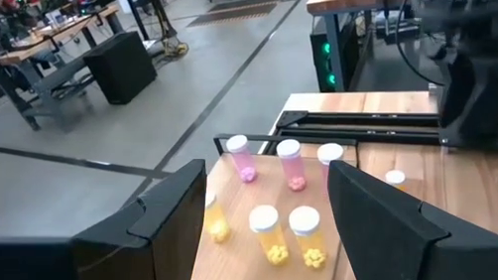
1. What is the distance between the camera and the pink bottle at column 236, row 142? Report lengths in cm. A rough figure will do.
40 cm
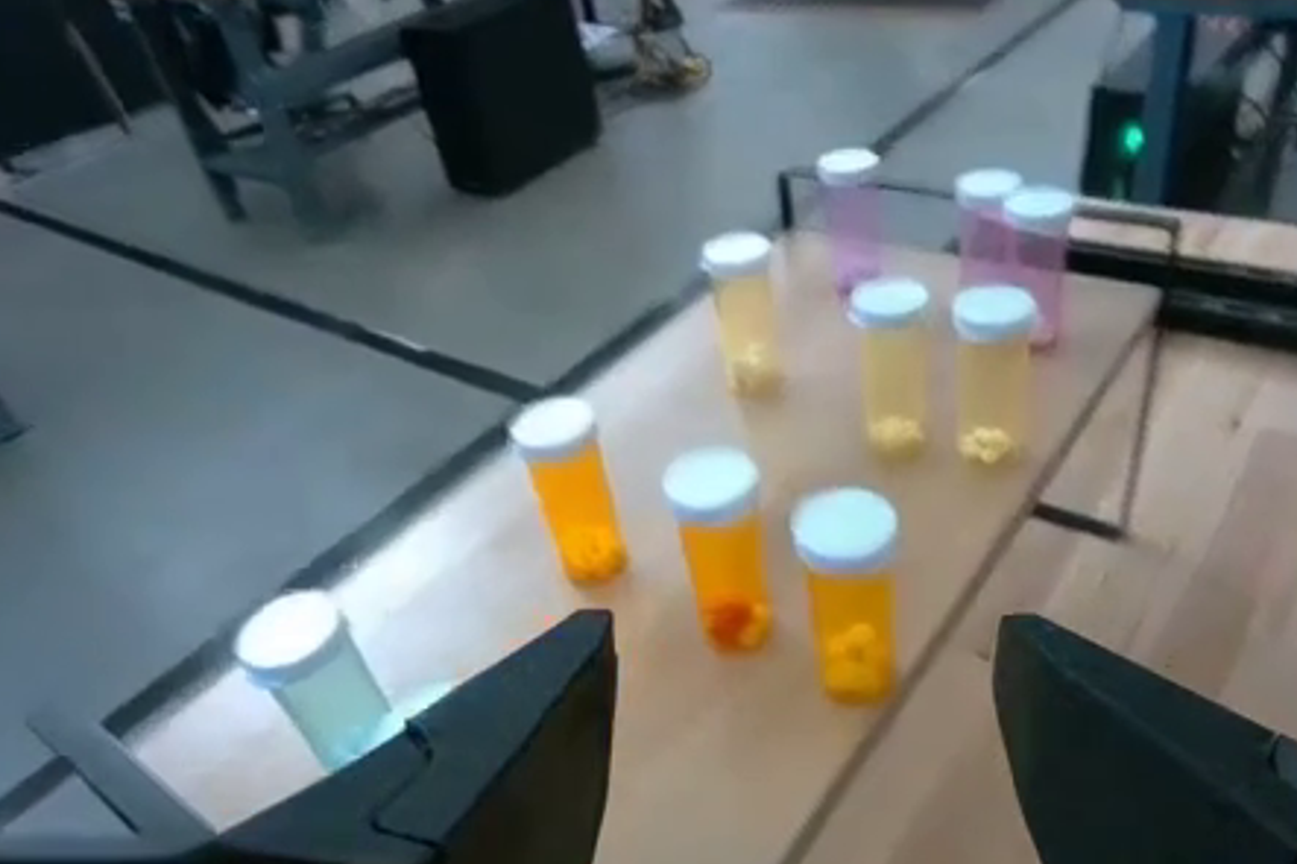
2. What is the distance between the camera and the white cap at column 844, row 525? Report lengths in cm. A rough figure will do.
24 cm
